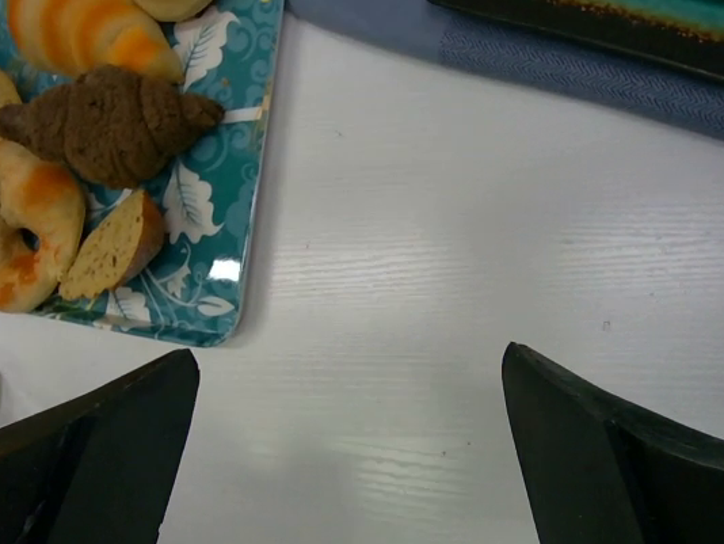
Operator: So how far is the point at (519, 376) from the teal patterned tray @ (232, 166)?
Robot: about 24.8 centimetres
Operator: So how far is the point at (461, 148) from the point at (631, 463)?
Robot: about 23.4 centimetres
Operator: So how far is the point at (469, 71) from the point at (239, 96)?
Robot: about 14.0 centimetres
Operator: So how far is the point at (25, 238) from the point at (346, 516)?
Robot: about 29.0 centimetres
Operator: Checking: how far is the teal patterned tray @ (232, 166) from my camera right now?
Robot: about 33.0 centimetres
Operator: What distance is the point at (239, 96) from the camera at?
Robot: about 33.2 centimetres
